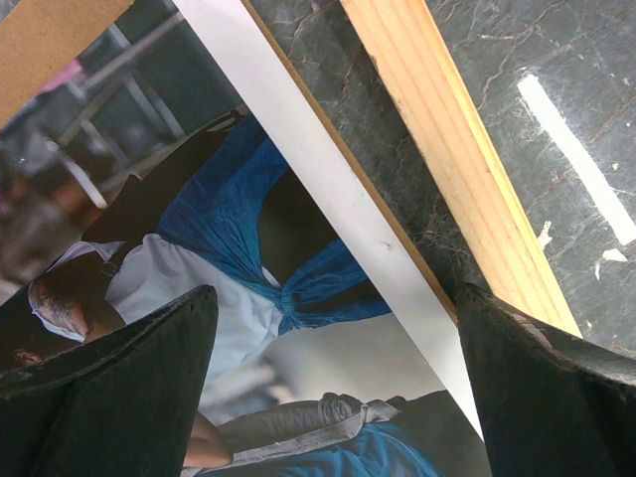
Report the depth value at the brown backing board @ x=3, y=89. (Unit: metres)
Around 0.146 metres.

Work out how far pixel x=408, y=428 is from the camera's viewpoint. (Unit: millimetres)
Around 169 millimetres.

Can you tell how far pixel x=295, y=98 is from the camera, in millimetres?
Around 130 millimetres.

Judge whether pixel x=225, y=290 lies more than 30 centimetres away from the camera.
No.

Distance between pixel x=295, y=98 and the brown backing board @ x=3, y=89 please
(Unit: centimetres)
Around 9.8 centimetres.

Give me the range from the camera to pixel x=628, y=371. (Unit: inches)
Around 2.8 inches.

